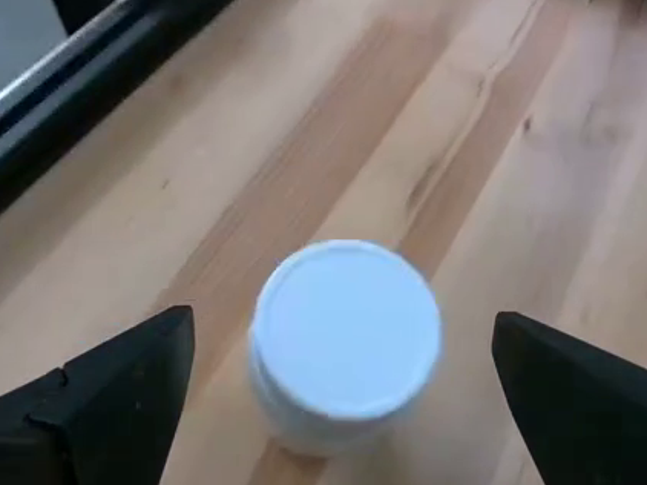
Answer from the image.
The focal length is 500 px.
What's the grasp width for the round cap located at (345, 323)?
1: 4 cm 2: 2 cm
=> 1
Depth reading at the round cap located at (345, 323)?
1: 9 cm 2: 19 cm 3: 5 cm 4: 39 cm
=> 1
